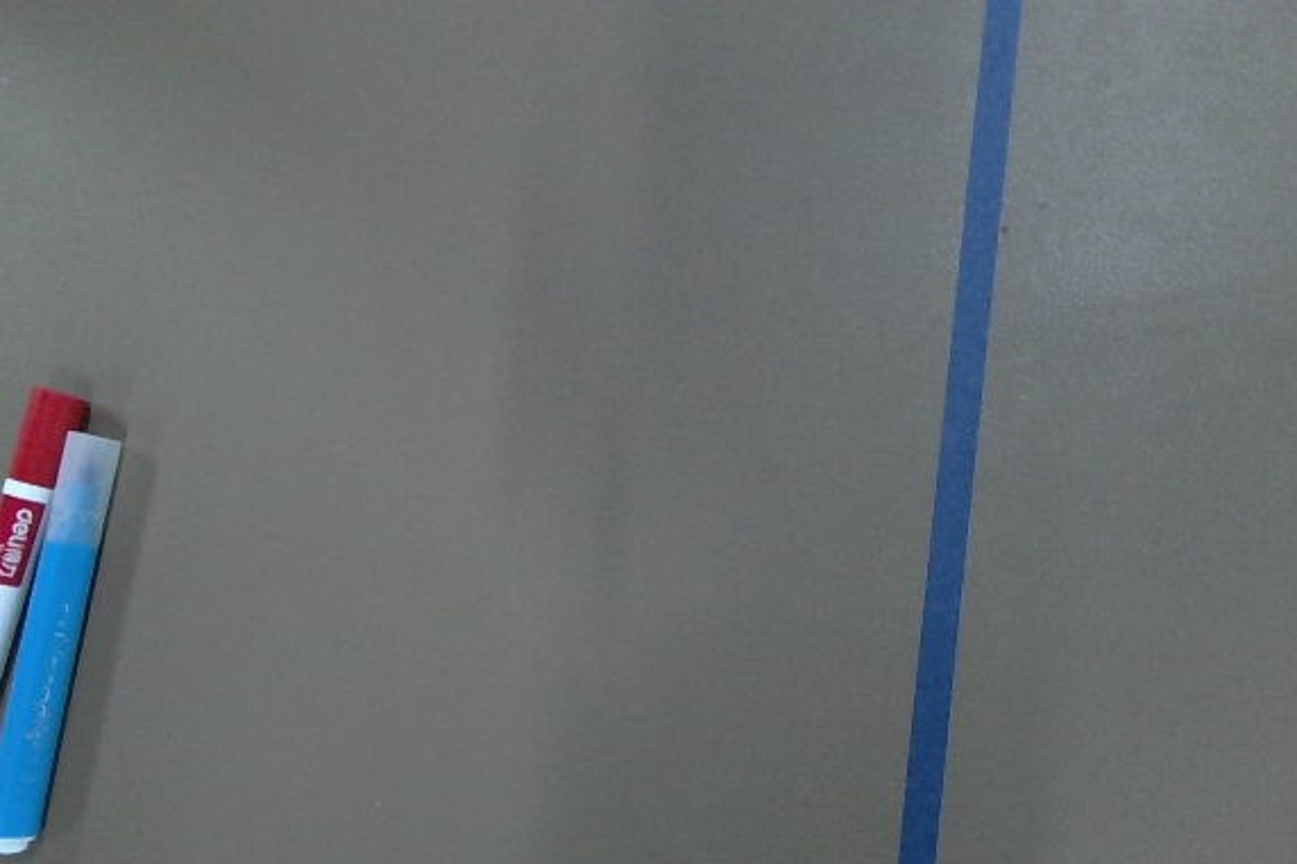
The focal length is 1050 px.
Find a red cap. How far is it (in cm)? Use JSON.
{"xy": [57, 413], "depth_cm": 33.5}
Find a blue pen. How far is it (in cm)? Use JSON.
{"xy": [53, 629], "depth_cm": 32.7}
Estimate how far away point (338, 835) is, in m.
0.32
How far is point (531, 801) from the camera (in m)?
0.31
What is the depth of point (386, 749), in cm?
31.7
